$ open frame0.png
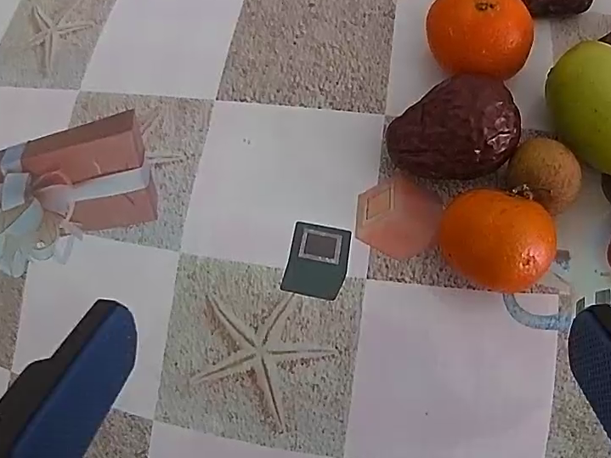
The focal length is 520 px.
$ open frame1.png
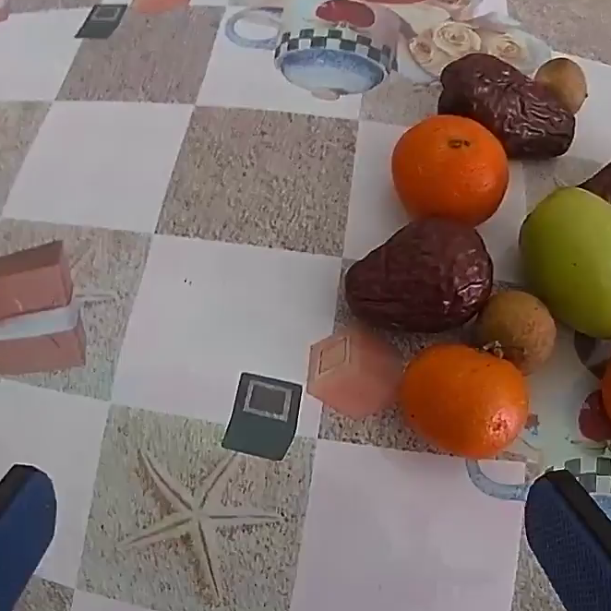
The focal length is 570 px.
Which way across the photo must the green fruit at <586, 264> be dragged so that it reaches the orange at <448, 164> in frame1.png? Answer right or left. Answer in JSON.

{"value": "left"}

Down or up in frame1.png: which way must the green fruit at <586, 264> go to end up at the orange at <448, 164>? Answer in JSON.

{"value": "up"}

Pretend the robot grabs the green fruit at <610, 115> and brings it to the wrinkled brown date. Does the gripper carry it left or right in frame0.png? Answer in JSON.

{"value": "left"}

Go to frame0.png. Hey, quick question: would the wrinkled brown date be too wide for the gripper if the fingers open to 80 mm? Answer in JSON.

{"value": false}

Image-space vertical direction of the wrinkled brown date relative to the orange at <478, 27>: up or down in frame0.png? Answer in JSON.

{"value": "down"}

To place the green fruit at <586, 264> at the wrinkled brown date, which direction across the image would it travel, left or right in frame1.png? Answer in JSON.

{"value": "left"}

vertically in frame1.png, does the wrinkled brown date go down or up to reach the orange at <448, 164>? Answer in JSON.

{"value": "up"}

